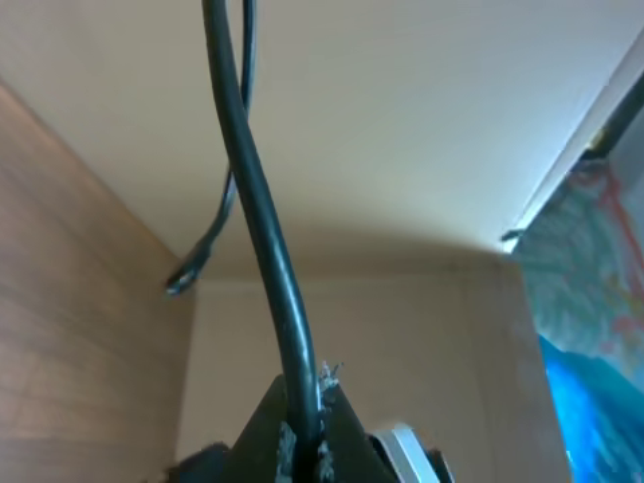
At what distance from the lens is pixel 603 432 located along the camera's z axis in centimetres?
158.6

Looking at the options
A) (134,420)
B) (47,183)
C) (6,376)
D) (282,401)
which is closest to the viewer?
(282,401)

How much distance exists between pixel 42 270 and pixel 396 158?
523mm

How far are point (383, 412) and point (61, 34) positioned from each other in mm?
839

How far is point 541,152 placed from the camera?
661mm

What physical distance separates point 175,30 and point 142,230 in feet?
1.512

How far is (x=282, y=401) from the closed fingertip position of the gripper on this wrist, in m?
0.018

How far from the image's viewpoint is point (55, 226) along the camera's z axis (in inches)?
23.34

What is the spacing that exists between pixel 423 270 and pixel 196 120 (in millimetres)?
668

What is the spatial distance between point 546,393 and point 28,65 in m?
1.051

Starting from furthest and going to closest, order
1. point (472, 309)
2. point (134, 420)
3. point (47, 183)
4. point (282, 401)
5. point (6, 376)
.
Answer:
point (472, 309)
point (134, 420)
point (47, 183)
point (6, 376)
point (282, 401)

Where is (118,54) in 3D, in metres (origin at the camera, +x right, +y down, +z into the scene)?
(-0.233, -0.214, 0.490)

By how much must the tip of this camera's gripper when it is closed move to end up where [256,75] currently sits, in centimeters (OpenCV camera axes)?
(-7.5, -23.3, 42.6)

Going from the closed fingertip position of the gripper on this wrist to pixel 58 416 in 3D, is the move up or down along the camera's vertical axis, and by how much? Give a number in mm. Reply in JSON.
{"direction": "down", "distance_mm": 204}

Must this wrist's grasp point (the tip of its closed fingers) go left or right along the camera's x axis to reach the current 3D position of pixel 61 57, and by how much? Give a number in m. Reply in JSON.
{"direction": "left", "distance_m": 0.298}

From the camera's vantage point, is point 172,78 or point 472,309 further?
point 472,309

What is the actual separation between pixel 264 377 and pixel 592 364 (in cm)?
140.1

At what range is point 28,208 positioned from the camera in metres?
0.545

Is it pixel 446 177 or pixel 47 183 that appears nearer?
pixel 47 183

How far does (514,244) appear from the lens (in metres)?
0.956

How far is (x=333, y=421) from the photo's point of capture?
0.071 meters

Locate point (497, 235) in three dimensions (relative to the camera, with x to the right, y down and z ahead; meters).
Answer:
(0.363, -0.012, 0.912)

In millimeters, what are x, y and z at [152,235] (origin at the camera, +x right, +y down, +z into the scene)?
(-342, -12, 867)

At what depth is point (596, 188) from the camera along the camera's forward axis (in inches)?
82.63

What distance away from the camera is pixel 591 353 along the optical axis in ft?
5.701

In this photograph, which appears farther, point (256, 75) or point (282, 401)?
point (256, 75)

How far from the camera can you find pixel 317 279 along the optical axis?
1.063m
